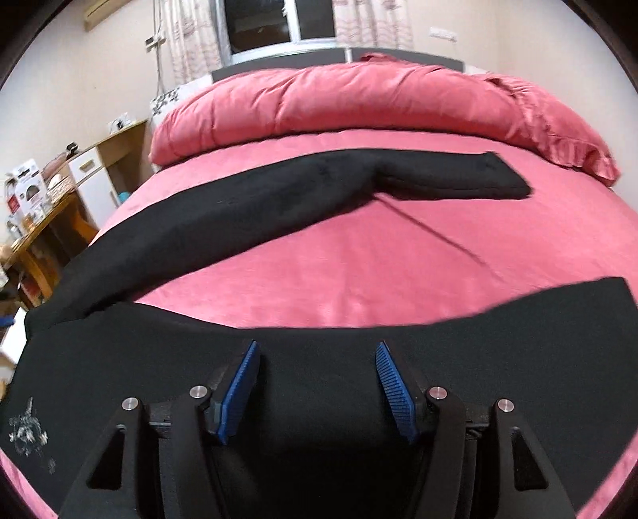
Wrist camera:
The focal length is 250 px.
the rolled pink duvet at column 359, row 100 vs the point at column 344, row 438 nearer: the point at column 344, row 438
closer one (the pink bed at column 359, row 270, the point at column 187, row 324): the point at column 187, row 324
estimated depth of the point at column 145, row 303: 0.20 meters
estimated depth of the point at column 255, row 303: 0.19 meters
